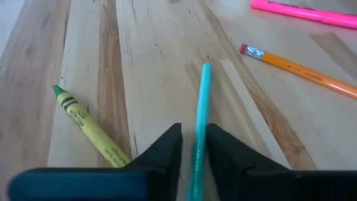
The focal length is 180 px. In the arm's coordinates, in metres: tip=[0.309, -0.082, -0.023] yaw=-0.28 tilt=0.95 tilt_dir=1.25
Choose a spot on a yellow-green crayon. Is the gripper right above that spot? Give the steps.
Yellow-green crayon: pixel (88, 124)
Where the gripper would land: (196, 133)
Error right in the image ≈ -0.063 m
Error up in the image ≈ 0.002 m
Image right, in the arm's axes = (cos(yaw), sin(yaw)) = (cos(-0.28), sin(-0.28)) = (0.961, -0.276)
Image up, in the arm's axes = (-sin(yaw), cos(yaw)) = (0.276, 0.961)
Move = error right × image right + error up × image up = -0.063 × (0.961, -0.276) + 0.002 × (0.276, 0.961) = (-0.060, 0.019) m
New position = tip + move = (0.309, -0.082) + (-0.060, 0.019) = (0.249, -0.063) m
Distance to move = √((-0.060)² + 0.019²) = 0.063 m
Lined up (within 0.02 m)? 0.063 ≥ 0.02, so no
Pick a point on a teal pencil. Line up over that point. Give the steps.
Teal pencil: pixel (201, 106)
Where the gripper would land: (196, 133)
Error right in the image ≈ 0.004 m
Error up in the image ≈ 0.016 m
Image right, in the arm's axes = (cos(yaw), sin(yaw)) = (cos(-0.28), sin(-0.28)) = (0.961, -0.276)
Image up, in the arm's axes = (-sin(yaw), cos(yaw)) = (0.276, 0.961)
Move = error right × image right + error up × image up = 0.004 × (0.961, -0.276) + 0.016 × (0.276, 0.961) = (0.008, 0.014) m
New position = tip + move = (0.309, -0.082) + (0.008, 0.014) = (0.317, -0.068) m
Distance to move = √(0.008² + 0.014²) = 0.016 m
Lined up to begin with (within 0.02 m)? 0.016 < 0.02, so yes
